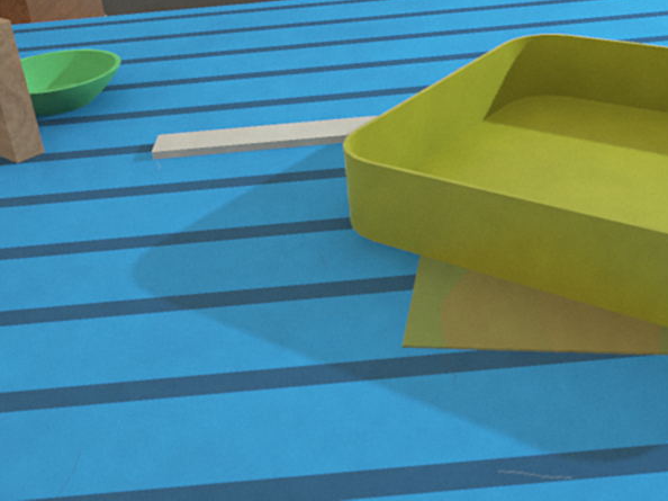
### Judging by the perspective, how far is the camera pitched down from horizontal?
29°

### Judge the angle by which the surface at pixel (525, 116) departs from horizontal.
0°

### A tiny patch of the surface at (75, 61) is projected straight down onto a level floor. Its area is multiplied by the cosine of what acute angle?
49°

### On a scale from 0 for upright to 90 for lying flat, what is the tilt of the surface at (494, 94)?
0°

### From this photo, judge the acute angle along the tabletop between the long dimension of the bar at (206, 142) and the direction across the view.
1°

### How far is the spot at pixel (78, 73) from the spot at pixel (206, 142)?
173 millimetres

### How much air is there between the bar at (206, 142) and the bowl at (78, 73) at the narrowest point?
77 millimetres

